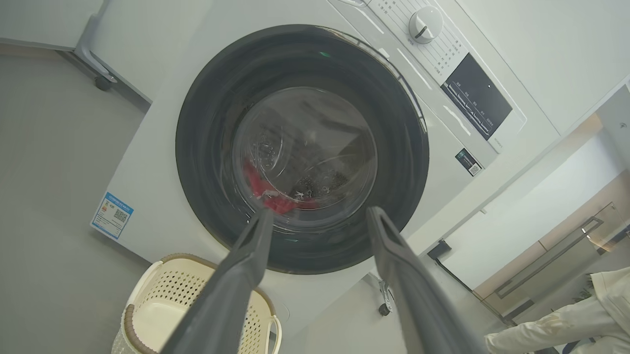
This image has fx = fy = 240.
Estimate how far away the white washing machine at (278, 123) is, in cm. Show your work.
Actual size ~ 48.2 cm
Opposite edges: (178, 61), (430, 217)
Apparent size = sqrt((430 - 178)**2 + (217 - 61)**2) = 296 px
Distance from the camera = focal length * actual size / apparent size = 240 * 48.2 / 296 = 39.1 cm
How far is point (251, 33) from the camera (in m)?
0.32
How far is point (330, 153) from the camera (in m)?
0.41
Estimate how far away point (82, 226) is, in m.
0.47
